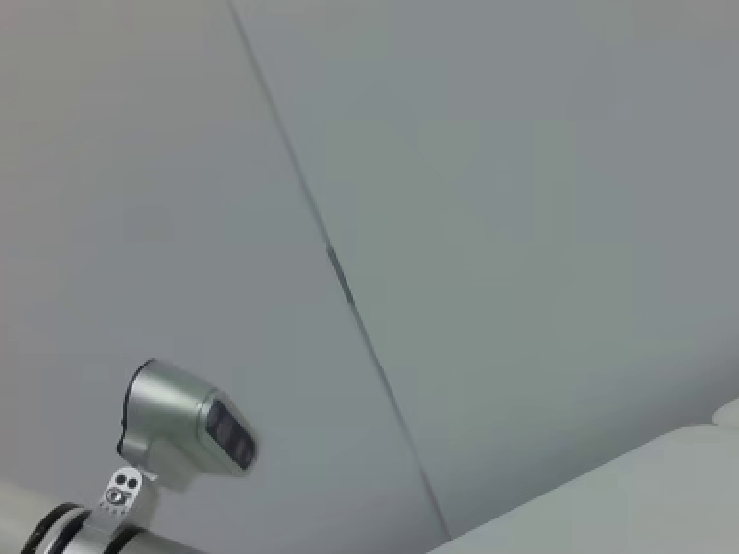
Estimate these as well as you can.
Report the depth value at pixel <85, 351>. approx. 874 mm
Distance of pixel <361, 390> from the lens? approx. 919 mm
How distant is pixel <361, 390> from pixel <73, 83>? approx. 315 mm
How much is the distance from pixel <10, 64> to pixel <281, 62>? approx. 193 mm
please estimate depth for pixel <661, 69> approx. 945 mm
How far apart, point to point, are pixel <85, 351> and pixel <177, 173>? approx. 150 mm
